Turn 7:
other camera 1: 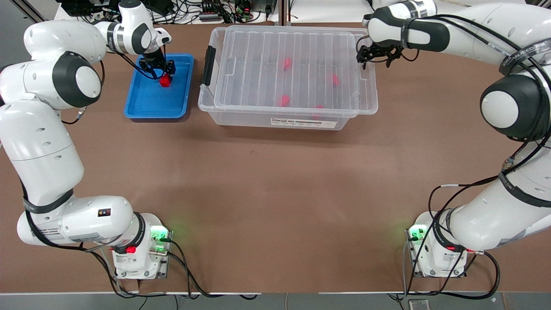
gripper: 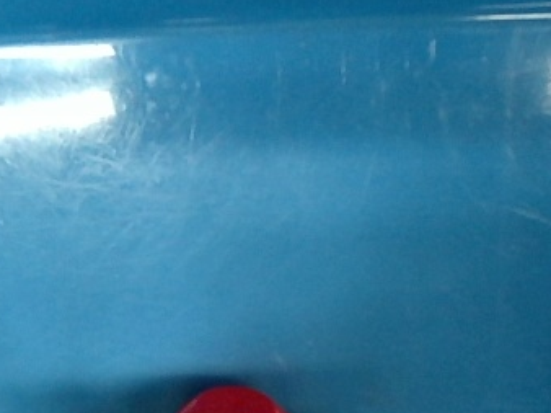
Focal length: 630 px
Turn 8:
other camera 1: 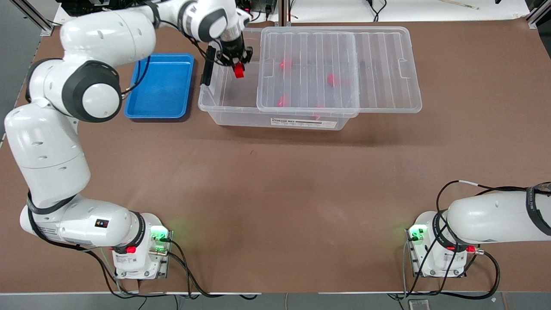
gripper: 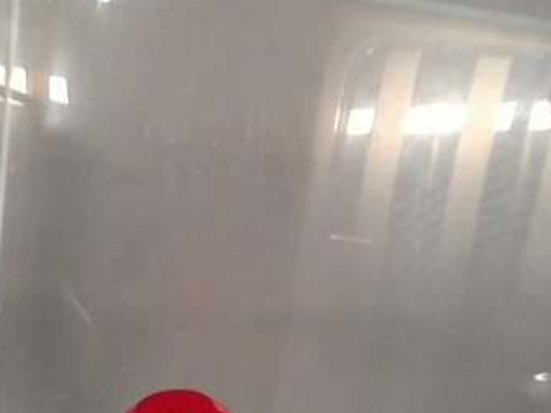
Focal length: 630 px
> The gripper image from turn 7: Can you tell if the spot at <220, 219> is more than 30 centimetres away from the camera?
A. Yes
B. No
B.
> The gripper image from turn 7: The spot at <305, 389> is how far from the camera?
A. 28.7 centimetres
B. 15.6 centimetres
B.
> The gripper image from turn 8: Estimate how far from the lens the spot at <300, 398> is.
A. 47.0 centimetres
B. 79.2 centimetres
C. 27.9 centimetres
C.
